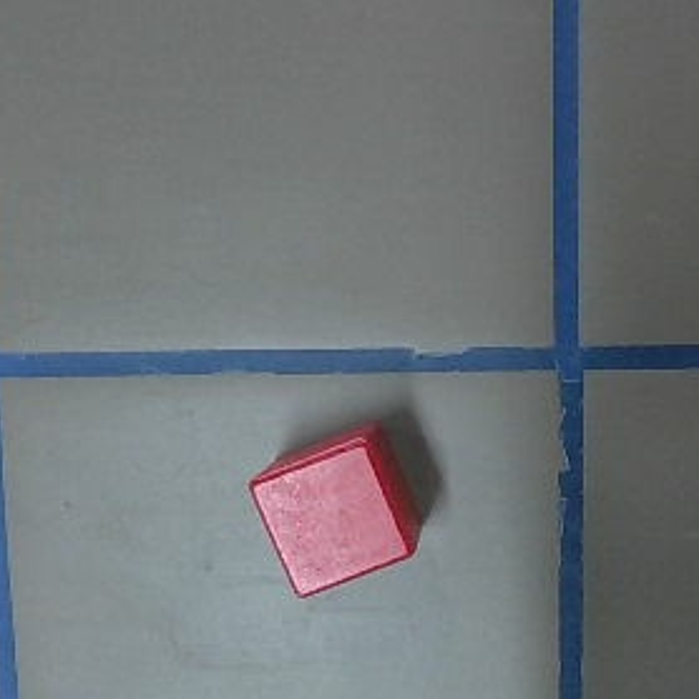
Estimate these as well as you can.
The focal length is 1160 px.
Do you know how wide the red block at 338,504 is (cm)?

In reality, the red block at 338,504 is 5.4 cm wide.

